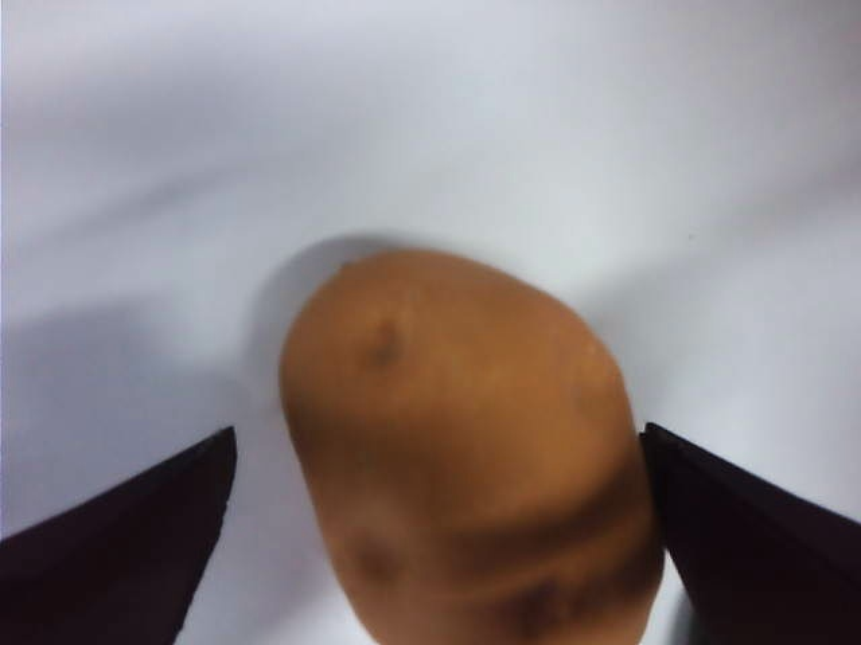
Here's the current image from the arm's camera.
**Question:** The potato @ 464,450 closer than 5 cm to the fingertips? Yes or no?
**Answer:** yes

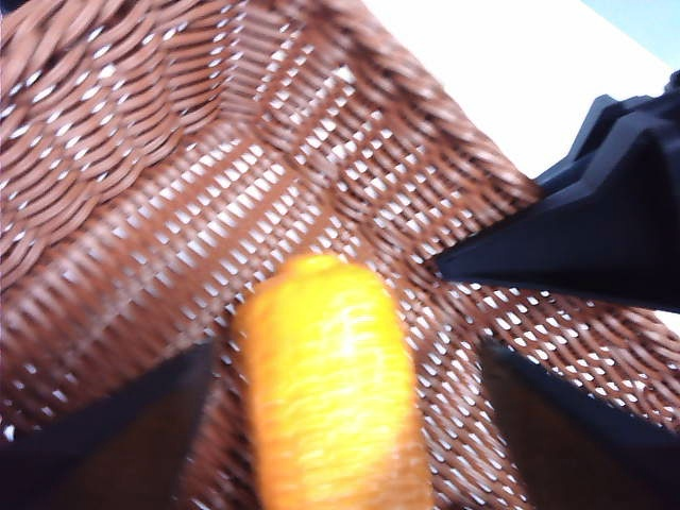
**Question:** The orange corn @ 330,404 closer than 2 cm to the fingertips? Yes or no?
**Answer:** no

